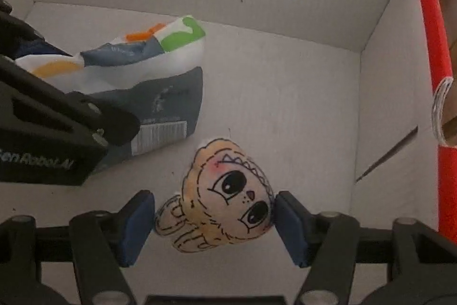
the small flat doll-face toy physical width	1.6 inches
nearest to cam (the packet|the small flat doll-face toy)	the small flat doll-face toy
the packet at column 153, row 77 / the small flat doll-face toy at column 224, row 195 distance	2.9 inches
